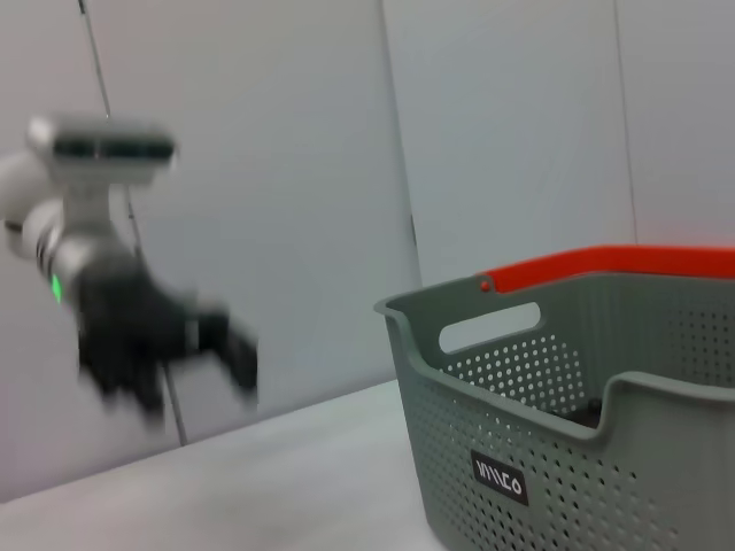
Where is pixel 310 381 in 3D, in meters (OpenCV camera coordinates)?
(-0.090, 0.146, 0.980)

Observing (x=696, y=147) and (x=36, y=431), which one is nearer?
(x=696, y=147)

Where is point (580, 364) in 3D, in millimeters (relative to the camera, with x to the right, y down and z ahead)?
(200, 84, 680)

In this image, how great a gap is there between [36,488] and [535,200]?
690 millimetres

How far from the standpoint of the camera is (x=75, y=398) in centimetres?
86.8

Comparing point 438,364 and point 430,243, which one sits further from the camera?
point 430,243

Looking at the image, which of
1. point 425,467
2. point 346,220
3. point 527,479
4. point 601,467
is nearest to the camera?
point 601,467

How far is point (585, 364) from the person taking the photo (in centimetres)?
68.0

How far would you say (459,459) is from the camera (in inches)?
19.31

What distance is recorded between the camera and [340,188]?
37.95 inches

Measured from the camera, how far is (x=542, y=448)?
0.395 metres

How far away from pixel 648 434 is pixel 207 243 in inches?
26.95

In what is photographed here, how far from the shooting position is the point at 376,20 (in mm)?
955

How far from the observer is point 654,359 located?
2.098 ft

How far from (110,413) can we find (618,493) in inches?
27.68

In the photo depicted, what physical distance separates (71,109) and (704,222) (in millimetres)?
692

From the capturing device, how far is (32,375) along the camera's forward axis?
0.846 meters

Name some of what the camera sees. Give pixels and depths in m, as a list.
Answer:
- bin (574,437): 0.358 m
